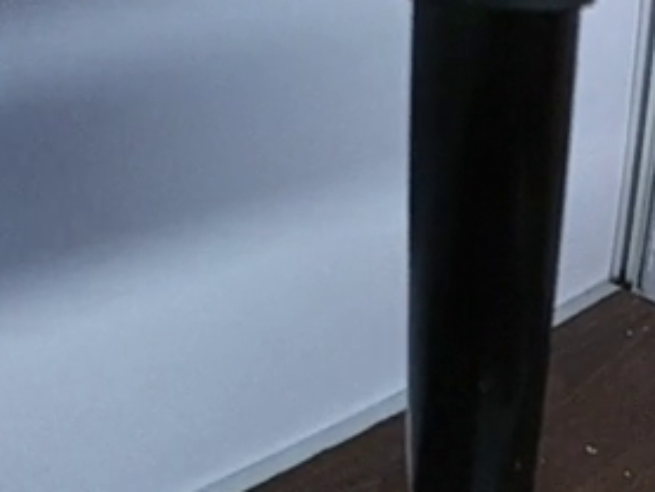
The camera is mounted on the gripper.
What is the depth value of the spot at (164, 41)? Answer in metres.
The camera sees the spot at (164, 41) at a depth of 0.437 m.
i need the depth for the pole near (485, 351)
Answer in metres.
Seen from the camera, the pole near (485, 351) lies at a depth of 0.093 m.
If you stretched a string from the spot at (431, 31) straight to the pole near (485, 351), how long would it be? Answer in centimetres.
The actual distance between the spot at (431, 31) and the pole near (485, 351) is close to 3.8 cm.
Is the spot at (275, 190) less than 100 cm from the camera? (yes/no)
yes
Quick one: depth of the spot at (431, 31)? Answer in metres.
The spot at (431, 31) lies at roughly 0.078 m from the camera.
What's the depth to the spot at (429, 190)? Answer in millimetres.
From the lens, the spot at (429, 190) is about 86 mm away.
